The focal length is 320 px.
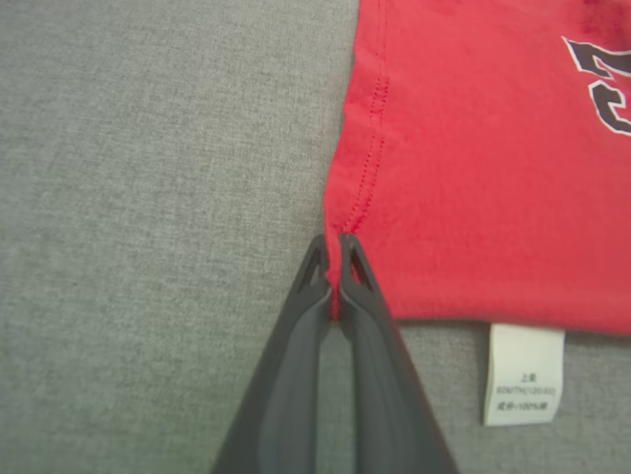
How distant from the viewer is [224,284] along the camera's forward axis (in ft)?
0.32

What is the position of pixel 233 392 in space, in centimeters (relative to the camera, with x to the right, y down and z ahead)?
(-2.1, 4.1, 8.6)

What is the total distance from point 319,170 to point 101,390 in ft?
0.30

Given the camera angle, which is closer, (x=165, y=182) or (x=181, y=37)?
(x=165, y=182)

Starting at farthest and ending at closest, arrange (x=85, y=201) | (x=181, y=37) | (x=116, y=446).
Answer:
(x=181, y=37)
(x=85, y=201)
(x=116, y=446)

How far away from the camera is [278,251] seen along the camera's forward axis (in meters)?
0.10

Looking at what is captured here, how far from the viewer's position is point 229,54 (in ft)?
0.46

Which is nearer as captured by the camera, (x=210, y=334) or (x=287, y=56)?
(x=210, y=334)

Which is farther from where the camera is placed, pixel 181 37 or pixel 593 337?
pixel 181 37

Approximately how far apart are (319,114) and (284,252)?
0.208 ft

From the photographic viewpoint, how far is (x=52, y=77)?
120mm

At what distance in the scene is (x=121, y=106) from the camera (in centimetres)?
11.8

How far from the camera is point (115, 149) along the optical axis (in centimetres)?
11.0

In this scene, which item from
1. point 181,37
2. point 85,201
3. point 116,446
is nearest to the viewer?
point 116,446

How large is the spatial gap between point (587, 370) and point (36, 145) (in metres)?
0.20

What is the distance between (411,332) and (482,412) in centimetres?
3.0

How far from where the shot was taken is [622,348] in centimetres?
10.8

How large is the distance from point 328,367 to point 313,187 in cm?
5.9

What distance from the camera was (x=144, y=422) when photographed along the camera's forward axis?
0.266 ft

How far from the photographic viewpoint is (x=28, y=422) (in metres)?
0.08

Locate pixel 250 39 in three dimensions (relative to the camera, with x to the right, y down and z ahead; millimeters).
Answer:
(-31, -94, 149)

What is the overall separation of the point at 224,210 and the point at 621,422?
14.7 cm

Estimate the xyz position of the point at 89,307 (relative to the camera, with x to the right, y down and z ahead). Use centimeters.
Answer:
(-6.2, 1.9, 8.9)
